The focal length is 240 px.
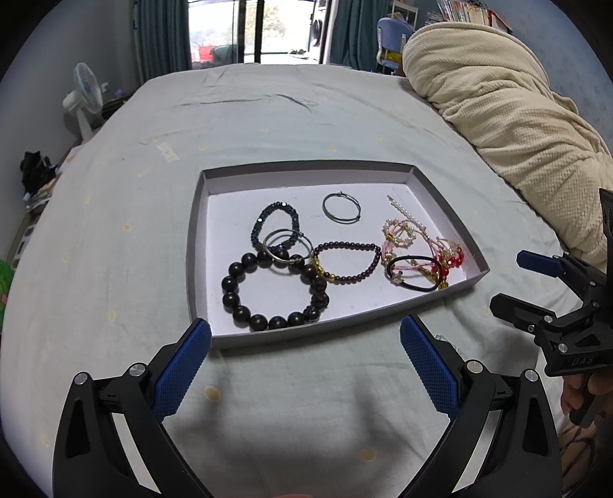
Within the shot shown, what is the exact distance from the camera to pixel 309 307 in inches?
7.22

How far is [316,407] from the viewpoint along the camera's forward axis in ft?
0.479

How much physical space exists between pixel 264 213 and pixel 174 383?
7.89 inches

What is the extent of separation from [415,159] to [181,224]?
0.393 m

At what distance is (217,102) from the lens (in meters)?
0.450

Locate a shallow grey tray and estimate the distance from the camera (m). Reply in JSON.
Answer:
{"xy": [197, 245], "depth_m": 0.191}

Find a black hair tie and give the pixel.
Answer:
(414,272)

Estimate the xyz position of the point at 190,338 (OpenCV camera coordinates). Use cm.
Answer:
(-5.0, 3.6, 8.8)

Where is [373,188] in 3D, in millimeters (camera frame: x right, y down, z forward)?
(91, -89, 306)

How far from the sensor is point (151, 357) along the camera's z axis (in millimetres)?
148

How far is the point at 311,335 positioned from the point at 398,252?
134 mm

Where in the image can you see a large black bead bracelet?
[274, 293]

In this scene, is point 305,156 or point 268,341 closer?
point 268,341

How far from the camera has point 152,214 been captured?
235 mm

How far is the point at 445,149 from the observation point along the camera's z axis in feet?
1.466

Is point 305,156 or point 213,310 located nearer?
point 213,310

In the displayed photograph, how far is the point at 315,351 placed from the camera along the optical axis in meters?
0.173

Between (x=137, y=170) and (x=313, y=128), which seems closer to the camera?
(x=137, y=170)

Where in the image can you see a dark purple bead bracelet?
(347, 262)

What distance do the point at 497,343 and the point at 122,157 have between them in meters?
0.625

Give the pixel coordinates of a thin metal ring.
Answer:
(341, 207)

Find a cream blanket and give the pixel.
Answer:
(498,111)

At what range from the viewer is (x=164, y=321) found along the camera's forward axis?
169 millimetres
